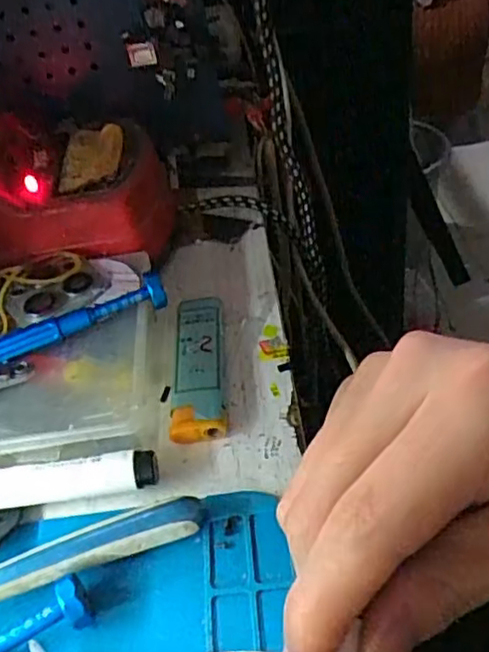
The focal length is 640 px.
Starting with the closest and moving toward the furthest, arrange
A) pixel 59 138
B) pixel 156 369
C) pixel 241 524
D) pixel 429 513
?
pixel 429 513 < pixel 241 524 < pixel 156 369 < pixel 59 138

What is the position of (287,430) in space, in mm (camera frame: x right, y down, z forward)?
(17, 42, 260)

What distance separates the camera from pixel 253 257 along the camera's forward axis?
34.4 cm

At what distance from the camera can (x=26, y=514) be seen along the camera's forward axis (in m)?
0.246

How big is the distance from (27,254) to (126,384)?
0.099 meters

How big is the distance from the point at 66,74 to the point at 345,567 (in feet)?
0.999

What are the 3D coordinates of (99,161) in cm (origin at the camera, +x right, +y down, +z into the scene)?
(-7.3, -8.2, 31.7)

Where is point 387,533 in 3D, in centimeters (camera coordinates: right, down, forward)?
(3.4, 4.9, 15.2)

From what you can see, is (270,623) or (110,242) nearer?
(270,623)

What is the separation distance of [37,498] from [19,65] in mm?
235

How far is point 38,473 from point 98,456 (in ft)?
0.074

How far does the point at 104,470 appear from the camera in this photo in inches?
9.52

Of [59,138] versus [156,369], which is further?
[59,138]

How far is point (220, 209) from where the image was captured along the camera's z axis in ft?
1.197

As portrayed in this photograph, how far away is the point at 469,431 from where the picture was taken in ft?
0.509

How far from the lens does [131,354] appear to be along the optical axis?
264 millimetres

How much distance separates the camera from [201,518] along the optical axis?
0.763 ft

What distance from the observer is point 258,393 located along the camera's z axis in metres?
0.276

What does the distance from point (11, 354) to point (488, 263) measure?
1.540 m

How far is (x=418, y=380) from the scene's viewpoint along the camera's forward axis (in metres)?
0.172

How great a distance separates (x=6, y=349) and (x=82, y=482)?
2.55 inches

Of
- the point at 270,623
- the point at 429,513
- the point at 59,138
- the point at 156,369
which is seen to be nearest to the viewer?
the point at 429,513

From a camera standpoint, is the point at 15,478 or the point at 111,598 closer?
the point at 111,598
